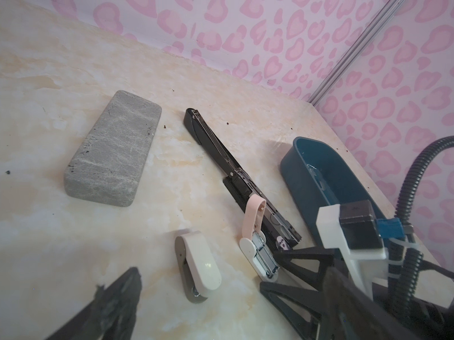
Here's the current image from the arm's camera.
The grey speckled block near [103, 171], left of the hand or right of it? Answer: Left
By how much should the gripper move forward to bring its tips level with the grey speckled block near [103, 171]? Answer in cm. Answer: 11.7 cm
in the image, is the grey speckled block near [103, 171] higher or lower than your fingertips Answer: Higher
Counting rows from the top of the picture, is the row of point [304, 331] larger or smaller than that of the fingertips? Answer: Larger
